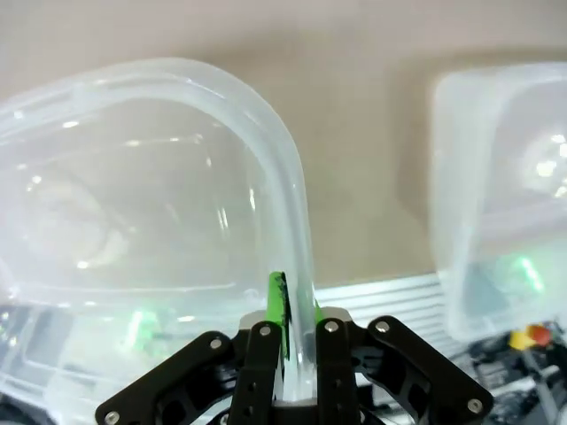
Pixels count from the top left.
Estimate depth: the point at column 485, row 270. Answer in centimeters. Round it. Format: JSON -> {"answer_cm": 31}
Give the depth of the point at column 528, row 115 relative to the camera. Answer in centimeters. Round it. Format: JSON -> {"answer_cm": 22}
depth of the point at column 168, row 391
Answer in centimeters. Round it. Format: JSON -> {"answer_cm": 8}
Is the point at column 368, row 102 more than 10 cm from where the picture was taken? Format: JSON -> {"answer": true}
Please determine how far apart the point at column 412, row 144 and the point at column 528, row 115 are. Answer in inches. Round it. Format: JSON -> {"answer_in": 5}
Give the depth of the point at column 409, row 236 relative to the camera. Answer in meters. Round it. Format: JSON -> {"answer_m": 0.29}
